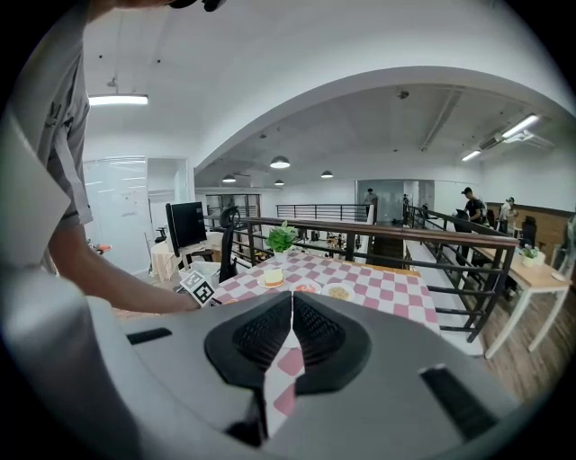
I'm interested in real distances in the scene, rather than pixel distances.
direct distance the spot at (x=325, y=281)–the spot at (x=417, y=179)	6.22 meters
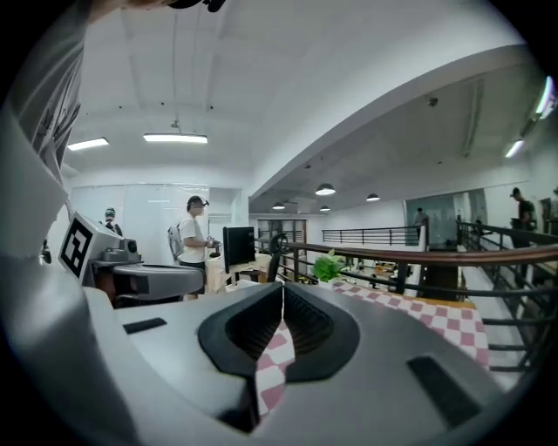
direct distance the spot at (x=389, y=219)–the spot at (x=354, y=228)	1.82 meters
